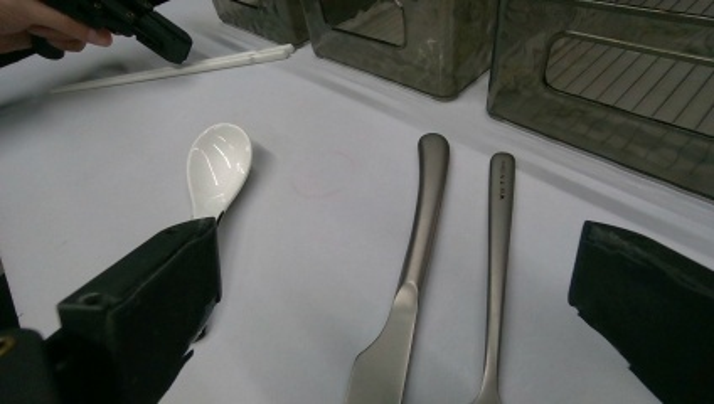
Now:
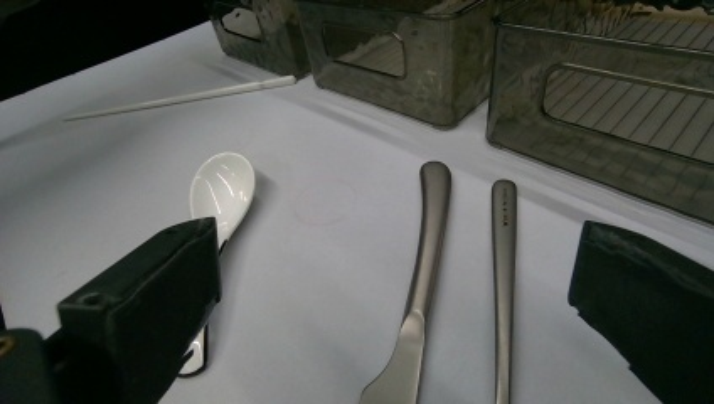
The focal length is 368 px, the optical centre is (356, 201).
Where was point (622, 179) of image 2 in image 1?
[622, 152]
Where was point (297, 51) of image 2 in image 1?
[295, 18]
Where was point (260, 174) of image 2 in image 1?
[256, 145]
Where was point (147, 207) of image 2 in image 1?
[144, 179]
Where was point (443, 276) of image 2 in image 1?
[438, 249]
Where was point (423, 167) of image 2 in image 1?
[421, 139]
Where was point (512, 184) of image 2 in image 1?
[511, 157]
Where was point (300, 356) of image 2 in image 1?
[296, 324]
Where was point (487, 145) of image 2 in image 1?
[487, 117]
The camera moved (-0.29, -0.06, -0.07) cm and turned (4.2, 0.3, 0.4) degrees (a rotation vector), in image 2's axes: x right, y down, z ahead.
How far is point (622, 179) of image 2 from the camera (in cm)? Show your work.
Match in image 1: (622, 152)
Lens distortion: small
With the camera's turn undone = (622, 152) rotated by (-4.2, -0.3, -0.4) degrees = (617, 178)
Shift in x = 617 - 622 = -5 px, too small to triangulate
Depth ≈ 18.5 cm
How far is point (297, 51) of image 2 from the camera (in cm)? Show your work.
Match in image 1: (295, 18)
Lens distortion: small
With the camera's turn undone = (295, 18) rotated by (-4.2, -0.3, -0.4) degrees = (294, 51)
Shift in x = 294 - 297 = -3 px, too small to triangulate
Depth ≈ 33.6 cm
